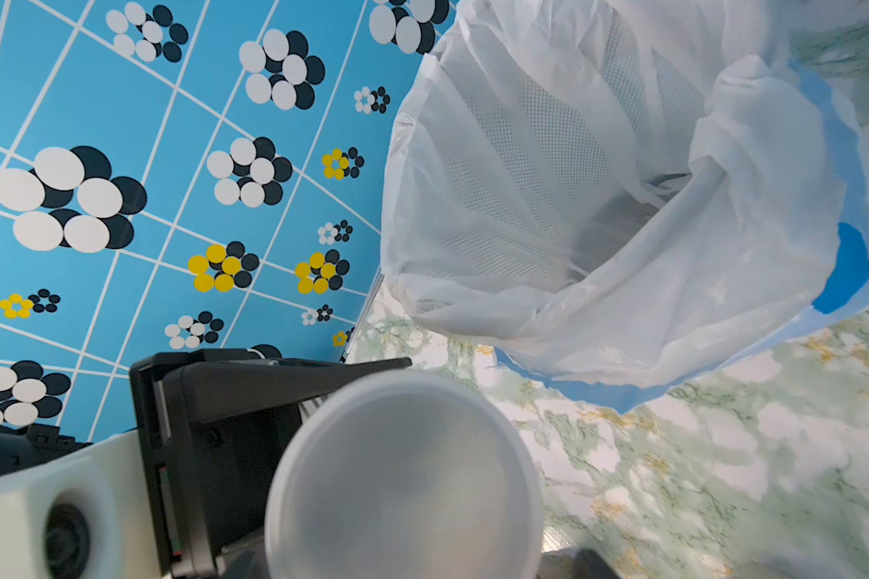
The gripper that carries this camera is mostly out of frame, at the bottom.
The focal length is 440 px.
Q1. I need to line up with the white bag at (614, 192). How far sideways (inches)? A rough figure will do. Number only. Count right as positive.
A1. 8

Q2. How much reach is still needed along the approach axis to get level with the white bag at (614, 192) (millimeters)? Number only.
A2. 389

